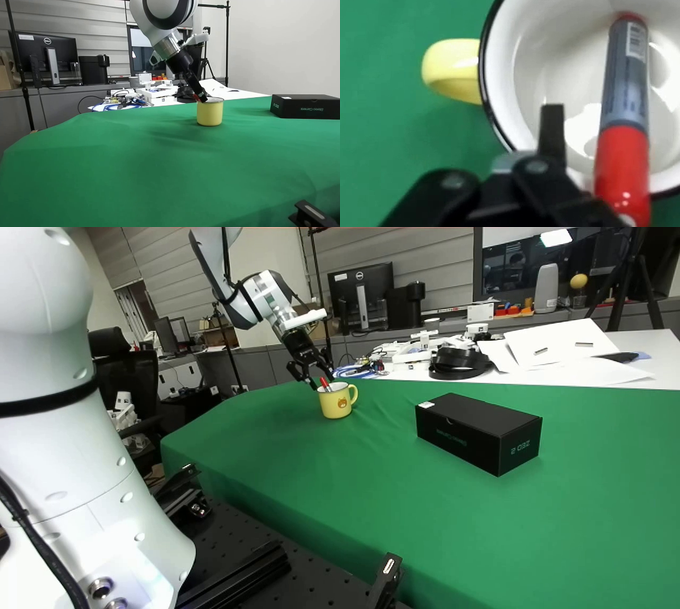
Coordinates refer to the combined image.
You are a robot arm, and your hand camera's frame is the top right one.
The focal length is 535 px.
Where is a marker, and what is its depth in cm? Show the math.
Location: (624, 95)
Edge pixels: (599, 125), (648, 125)
Size in the image = 648 − 599 = 49 px
Actual size ≈ 1.6 cm
Depth = focal length × actual size / size in the image = 535 × 1.6 / 49 = 17.5 cm
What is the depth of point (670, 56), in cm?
21.8
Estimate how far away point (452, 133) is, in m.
0.266
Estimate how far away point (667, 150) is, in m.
0.207
